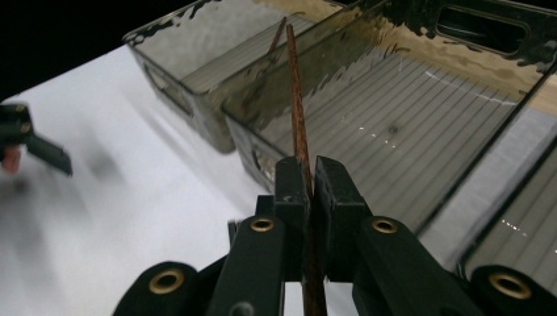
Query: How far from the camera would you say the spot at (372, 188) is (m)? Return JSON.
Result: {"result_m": 0.237}
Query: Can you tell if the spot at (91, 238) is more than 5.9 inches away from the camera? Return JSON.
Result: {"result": true}
